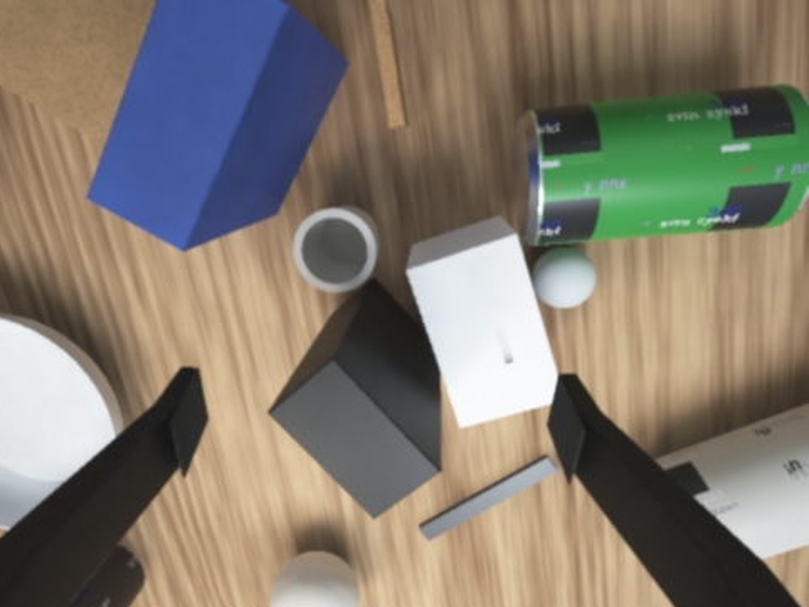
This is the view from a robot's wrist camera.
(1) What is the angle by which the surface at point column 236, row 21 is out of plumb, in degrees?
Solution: Approx. 90°
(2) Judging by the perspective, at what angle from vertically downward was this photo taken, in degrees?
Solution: Approx. 15°
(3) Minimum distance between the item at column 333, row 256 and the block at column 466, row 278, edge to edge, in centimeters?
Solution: Approx. 1.7 cm
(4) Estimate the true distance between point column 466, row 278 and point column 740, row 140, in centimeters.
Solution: Approx. 12.9 cm
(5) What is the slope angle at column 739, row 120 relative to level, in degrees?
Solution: Approx. 35°
